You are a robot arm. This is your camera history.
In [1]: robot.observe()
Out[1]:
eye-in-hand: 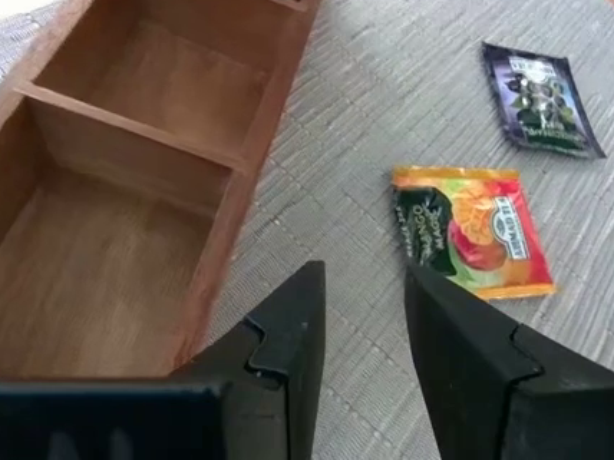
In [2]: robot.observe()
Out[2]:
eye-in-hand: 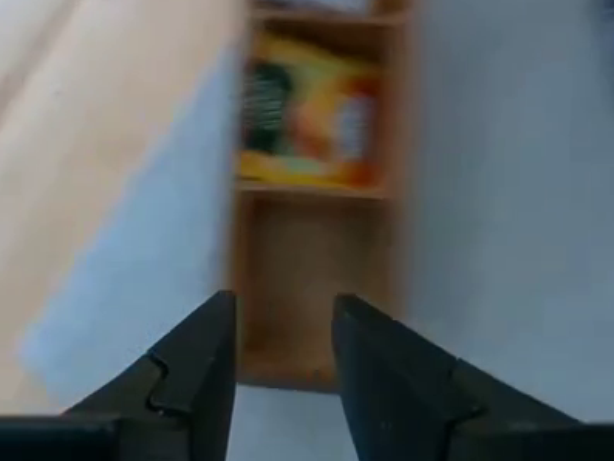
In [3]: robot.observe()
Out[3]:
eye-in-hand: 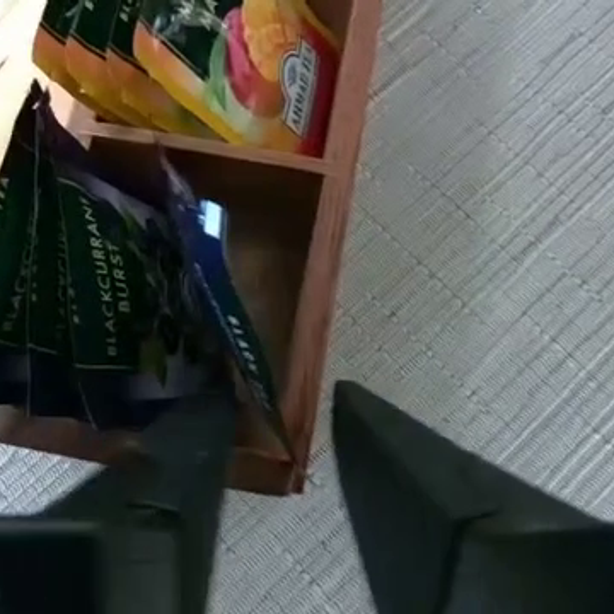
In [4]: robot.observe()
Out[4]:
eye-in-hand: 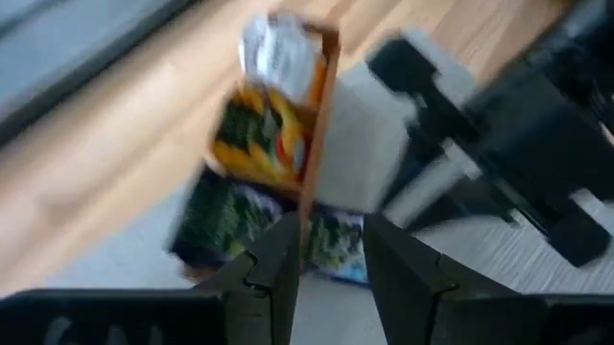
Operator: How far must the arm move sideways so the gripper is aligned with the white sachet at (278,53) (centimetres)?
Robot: Left 3.8 cm.
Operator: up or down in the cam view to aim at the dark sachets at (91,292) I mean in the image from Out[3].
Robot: Up.
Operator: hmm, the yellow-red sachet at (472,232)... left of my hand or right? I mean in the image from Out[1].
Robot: Right.
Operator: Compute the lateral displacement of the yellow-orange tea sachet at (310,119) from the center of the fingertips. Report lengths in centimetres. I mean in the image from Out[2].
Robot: Right 1.7 cm.
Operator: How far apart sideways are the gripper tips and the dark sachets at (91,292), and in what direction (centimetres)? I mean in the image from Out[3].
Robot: Left 4.2 cm.
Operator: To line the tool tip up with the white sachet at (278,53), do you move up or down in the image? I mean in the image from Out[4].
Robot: Up.
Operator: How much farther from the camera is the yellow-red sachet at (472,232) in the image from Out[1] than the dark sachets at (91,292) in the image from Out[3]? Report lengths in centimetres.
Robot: 9.6 cm.
